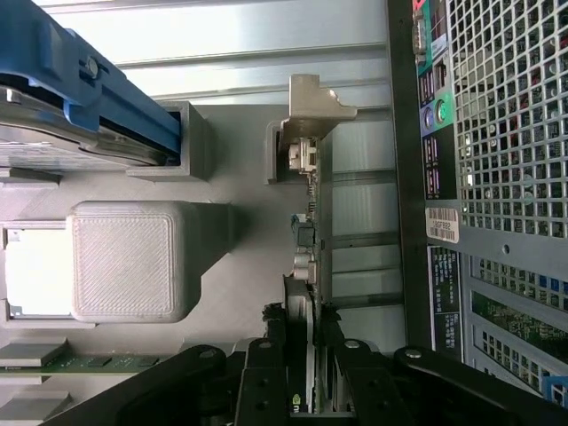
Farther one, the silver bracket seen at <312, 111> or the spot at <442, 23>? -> The more distant is the spot at <442, 23>.
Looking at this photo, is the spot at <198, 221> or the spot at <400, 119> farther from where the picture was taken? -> The spot at <400, 119> is further away.
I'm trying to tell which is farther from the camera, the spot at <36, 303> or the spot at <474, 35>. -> Probably the spot at <36, 303>.
